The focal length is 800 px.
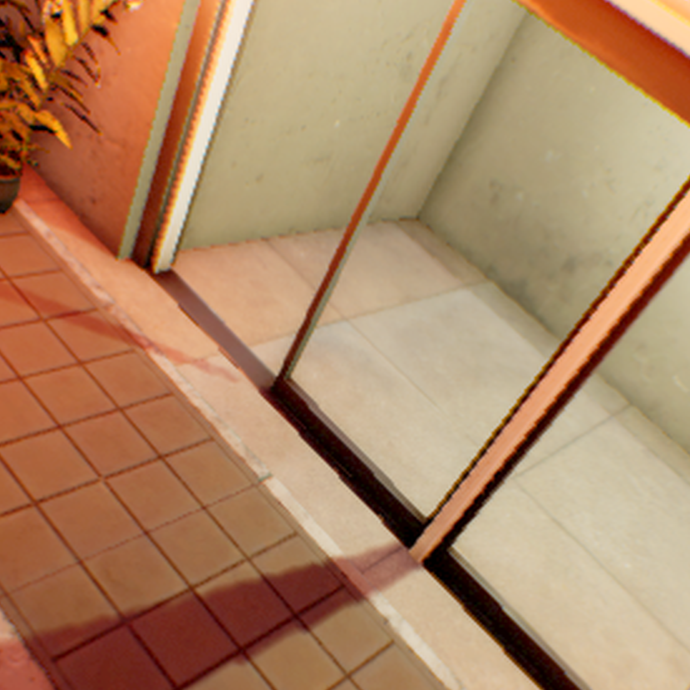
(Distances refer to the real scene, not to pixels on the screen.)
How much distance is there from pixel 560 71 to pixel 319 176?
192cm

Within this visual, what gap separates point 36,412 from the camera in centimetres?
370

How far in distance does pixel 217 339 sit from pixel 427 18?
251 cm

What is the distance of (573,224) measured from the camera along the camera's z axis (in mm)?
6325

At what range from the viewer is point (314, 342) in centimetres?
510

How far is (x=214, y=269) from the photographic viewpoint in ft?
17.3

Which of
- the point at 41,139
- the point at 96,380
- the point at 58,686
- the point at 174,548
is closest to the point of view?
the point at 58,686

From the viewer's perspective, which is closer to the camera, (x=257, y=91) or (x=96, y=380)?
(x=96, y=380)

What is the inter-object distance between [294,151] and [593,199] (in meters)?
2.27

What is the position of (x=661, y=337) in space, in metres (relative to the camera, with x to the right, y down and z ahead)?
(2.30, 0.00, 6.02)

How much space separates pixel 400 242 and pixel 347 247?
277 cm

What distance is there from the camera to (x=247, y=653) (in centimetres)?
314

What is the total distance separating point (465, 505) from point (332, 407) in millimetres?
1193

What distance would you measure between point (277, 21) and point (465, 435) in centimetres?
254

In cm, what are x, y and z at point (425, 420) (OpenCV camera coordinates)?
(49, 49, 495)

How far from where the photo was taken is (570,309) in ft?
21.1

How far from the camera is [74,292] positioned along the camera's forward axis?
14.8 ft

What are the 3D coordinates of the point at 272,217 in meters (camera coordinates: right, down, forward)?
(-0.51, -0.82, 5.72)

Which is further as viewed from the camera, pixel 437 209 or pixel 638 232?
pixel 437 209

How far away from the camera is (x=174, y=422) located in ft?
13.2

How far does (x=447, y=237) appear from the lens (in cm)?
704

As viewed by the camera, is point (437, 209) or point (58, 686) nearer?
point (58, 686)

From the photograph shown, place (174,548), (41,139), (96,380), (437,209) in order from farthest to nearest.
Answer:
(437,209) → (41,139) → (96,380) → (174,548)
